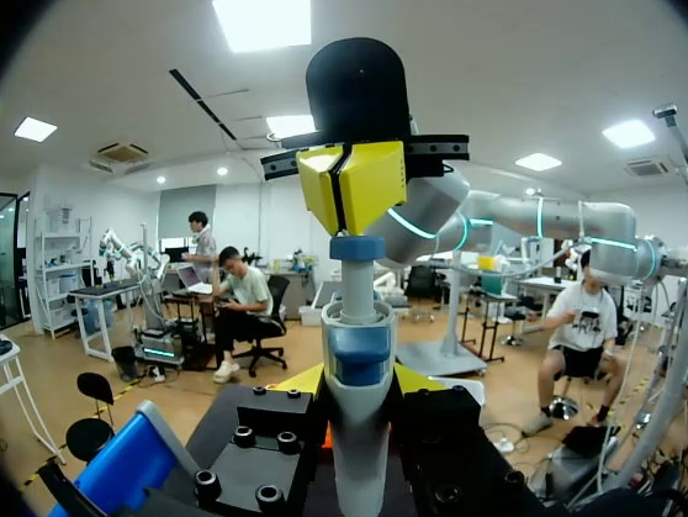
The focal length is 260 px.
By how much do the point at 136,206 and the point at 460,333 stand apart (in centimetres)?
663.7

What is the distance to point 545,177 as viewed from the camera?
386.6 cm

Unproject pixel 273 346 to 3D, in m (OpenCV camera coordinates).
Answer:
(-0.844, 1.025, 2.894)

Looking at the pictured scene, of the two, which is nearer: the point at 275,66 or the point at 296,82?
the point at 275,66

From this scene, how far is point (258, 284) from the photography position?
2.234m

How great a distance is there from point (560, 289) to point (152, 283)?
4652 mm

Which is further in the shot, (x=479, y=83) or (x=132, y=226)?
(x=132, y=226)

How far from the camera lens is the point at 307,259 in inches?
166.09

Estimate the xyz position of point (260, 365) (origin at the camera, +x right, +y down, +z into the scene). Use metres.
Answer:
(-0.825, 1.042, 2.325)

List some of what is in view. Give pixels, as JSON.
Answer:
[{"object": "pipette", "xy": [356, 380]}]

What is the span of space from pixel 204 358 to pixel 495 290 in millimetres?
3075

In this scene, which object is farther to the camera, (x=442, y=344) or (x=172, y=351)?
(x=442, y=344)

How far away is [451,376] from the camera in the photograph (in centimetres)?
208.5

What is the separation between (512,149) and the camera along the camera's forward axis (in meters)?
3.012

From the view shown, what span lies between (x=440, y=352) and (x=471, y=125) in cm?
261.9

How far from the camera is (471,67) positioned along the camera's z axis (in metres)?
1.494

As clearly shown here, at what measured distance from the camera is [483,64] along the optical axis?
4.628 feet

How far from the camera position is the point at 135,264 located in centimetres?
199.1
